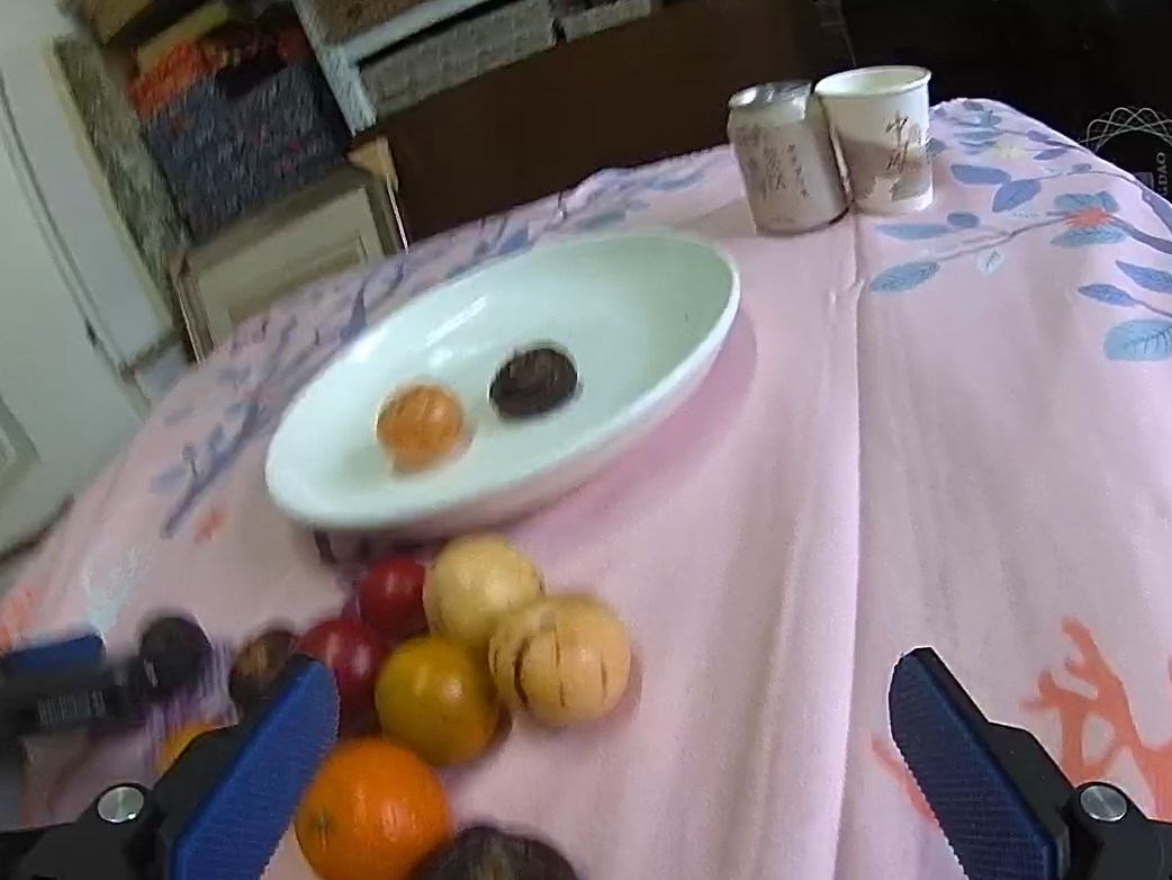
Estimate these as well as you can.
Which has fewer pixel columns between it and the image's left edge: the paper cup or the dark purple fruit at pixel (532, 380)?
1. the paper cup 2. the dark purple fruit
2. the dark purple fruit
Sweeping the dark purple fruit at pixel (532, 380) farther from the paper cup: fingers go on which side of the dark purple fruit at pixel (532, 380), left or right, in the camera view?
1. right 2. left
1. right
